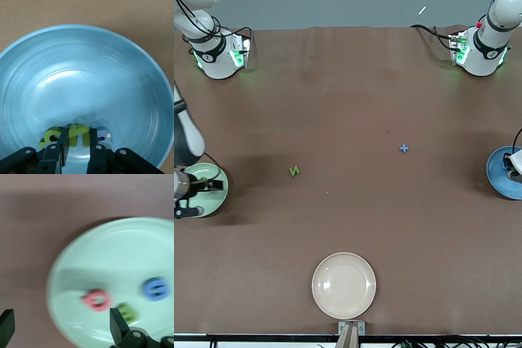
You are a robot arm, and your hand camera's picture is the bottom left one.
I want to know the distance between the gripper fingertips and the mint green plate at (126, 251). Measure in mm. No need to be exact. 101 millimetres
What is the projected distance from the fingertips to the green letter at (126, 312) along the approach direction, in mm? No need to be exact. 51 millimetres
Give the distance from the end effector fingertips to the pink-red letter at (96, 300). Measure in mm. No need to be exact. 70 millimetres
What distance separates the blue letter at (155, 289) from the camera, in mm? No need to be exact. 204 millimetres
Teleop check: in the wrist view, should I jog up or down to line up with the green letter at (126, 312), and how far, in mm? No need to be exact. Down 29 millimetres
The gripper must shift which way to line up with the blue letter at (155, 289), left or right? Right
